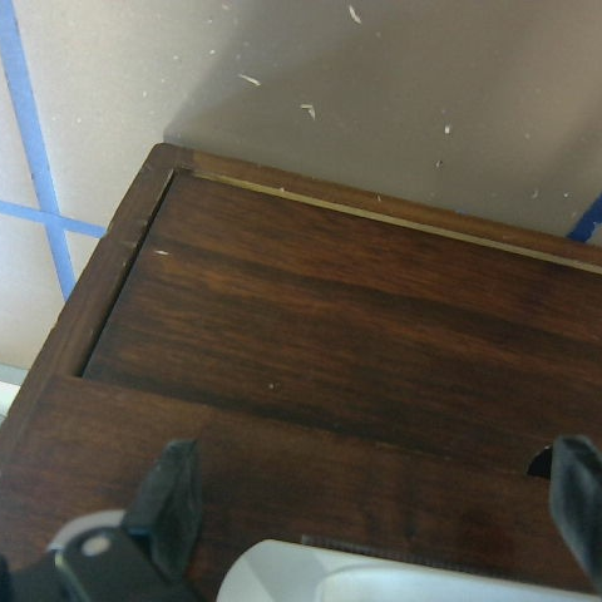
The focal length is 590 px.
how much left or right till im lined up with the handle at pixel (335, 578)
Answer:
10 mm to the left
